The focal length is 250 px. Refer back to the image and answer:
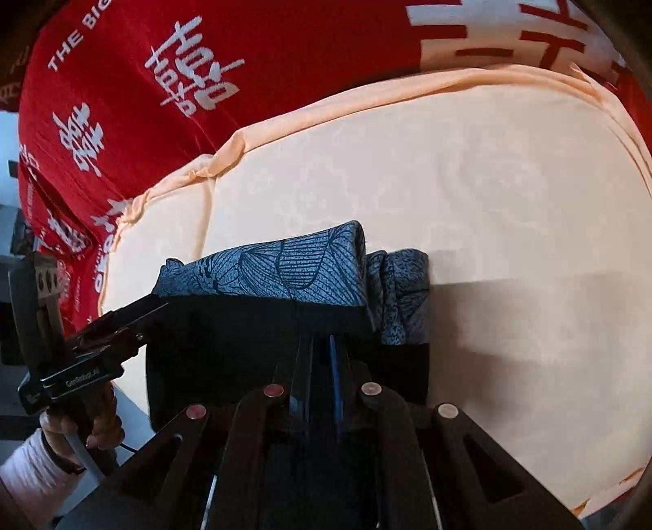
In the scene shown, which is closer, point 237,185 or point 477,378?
point 477,378

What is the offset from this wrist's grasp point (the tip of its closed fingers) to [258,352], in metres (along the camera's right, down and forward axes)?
(-0.036, 0.007, 0.005)

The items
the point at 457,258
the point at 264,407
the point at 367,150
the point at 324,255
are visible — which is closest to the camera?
the point at 264,407

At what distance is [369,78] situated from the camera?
0.19 m

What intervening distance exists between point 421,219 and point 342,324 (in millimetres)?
98

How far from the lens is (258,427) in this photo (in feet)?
0.19

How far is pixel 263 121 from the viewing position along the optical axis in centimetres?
25.4

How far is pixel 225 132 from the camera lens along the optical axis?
270 mm

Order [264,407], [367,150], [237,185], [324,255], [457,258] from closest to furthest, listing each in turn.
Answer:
[264,407]
[324,255]
[457,258]
[367,150]
[237,185]

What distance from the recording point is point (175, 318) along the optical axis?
6.76 inches

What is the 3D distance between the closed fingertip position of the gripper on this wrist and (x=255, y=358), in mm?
41

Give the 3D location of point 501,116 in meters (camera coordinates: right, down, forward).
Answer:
(0.148, -0.130, 0.133)

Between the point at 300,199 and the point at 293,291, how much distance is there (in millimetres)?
121

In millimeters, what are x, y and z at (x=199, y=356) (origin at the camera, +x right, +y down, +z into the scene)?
(-86, 58, 156)

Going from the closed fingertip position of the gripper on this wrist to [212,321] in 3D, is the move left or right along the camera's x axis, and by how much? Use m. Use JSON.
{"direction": "left", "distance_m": 0.073}

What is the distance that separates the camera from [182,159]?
1.034 ft

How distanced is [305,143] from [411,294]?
192 mm

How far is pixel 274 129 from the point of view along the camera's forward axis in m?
0.25

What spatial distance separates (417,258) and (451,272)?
0.130 feet

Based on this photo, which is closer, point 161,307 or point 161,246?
point 161,307

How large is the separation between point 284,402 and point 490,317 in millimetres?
126

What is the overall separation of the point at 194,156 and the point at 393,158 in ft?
0.96

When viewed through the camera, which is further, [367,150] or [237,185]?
[237,185]

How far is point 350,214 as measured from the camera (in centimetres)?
18.6

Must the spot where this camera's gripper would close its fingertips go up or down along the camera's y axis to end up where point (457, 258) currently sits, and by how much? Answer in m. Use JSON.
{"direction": "up", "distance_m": 0.047}

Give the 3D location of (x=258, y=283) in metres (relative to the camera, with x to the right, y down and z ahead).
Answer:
(-0.033, 0.005, 0.130)

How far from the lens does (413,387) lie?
10.8 centimetres
